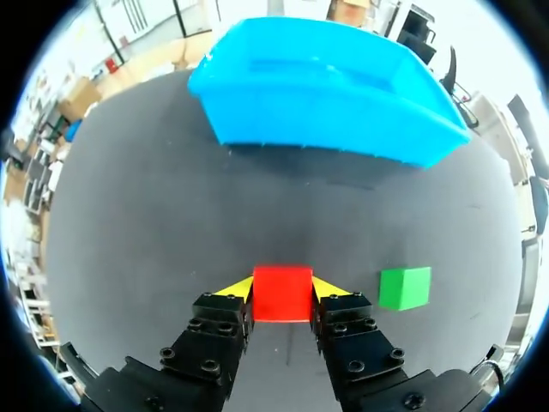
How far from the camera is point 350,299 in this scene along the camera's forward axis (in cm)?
7.6

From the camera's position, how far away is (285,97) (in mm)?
96

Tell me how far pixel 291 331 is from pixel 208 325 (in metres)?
0.072

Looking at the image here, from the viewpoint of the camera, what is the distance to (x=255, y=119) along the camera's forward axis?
0.118 metres

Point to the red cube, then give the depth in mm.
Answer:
(282, 293), 95 mm

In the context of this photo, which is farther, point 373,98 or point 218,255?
point 218,255

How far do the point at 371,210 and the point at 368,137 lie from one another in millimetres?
60

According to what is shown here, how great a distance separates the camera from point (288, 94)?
0.308 ft

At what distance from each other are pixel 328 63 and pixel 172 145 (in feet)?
0.726

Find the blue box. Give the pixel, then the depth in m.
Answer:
(326, 81), 0.081 m

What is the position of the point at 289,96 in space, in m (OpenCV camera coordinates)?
(0.004, -0.069, 0.095)

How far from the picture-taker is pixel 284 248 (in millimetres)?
127

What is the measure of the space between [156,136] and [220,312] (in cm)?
18.4

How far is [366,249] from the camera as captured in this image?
0.129 m

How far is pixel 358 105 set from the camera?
0.309 ft

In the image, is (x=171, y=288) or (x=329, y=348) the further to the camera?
(x=171, y=288)

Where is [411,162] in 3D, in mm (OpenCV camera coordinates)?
(133, -49, 148)

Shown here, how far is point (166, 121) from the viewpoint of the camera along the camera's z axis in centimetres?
15.6

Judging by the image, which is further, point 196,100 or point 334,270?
point 196,100
